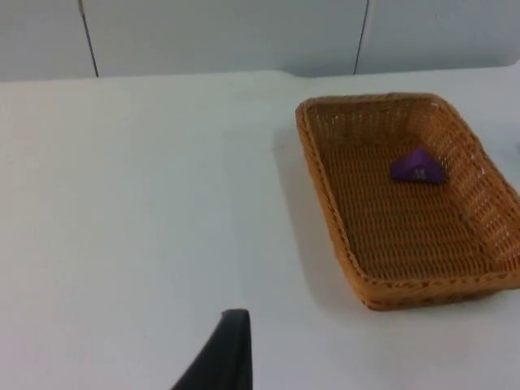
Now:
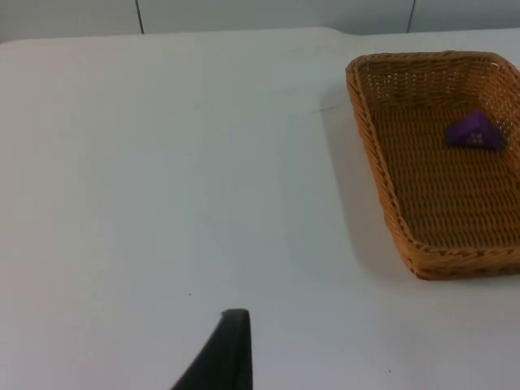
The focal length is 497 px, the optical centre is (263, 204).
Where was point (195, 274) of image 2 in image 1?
[150, 315]
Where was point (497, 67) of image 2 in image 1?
[437, 107]
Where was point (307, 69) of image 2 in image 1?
[260, 110]
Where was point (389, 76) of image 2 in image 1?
[337, 117]
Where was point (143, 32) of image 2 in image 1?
[97, 76]
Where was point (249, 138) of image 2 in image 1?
[204, 178]
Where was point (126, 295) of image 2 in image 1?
[78, 340]
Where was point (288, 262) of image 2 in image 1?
[244, 299]
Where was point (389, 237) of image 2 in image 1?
[341, 271]
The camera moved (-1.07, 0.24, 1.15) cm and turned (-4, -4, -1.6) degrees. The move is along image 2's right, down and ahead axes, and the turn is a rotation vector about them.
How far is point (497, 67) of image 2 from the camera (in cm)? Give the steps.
Same point in image 1: (437, 107)
Lens distortion: small
Corrected for the turn = (437, 107) rotated by (4, 4, 1.6) degrees = (484, 73)
Disparity in x = 484 − 497 = -13 px
Pixels from centre = 484 − 263 = 221 px
Depth = (focal length × move right − pixels from centre × move ahead) ÷ disparity = (497 × (-1.07) − 221 × 1.15) ÷ (-13) = (-531.79 − 254.15) ÷ (-13) = -785.94 ÷ (-13) = 60.5 cm
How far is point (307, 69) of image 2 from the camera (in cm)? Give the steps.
Same point in image 1: (260, 110)
Lens distortion: small
Corrected for the turn = (260, 110) rotated by (4, 4, 1.6) degrees = (298, 74)
Disparity in x = 298 − 307 = -9 px, too small to triangulate
Depth ≈ 69.7 cm
